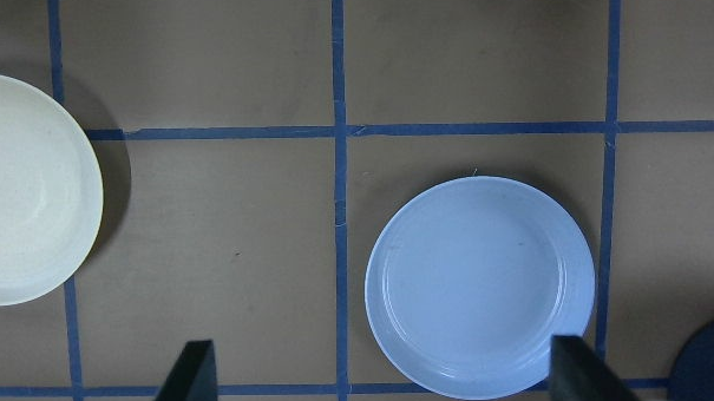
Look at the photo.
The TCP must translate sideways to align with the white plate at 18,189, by 29.3 centimetres left.
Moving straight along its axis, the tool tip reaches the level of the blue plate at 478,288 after 32.7 centimetres.
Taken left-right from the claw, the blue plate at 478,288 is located 11.1 centimetres right.
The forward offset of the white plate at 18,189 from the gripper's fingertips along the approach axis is 31.3 centimetres.
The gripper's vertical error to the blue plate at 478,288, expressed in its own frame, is 9.8 centimetres down.
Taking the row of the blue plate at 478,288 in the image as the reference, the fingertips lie below it.
